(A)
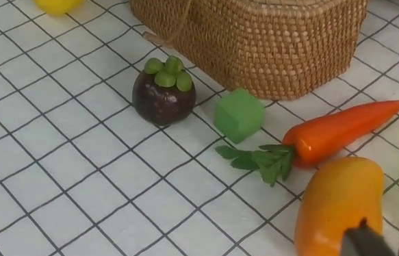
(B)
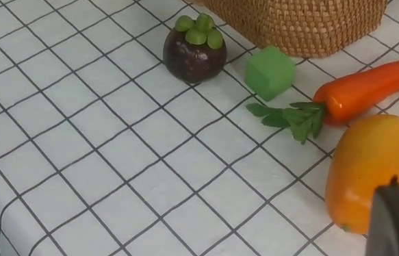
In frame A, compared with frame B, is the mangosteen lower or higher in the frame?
Lower
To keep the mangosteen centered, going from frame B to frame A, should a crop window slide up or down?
Down
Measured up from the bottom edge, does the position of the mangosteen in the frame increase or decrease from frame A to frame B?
Increase
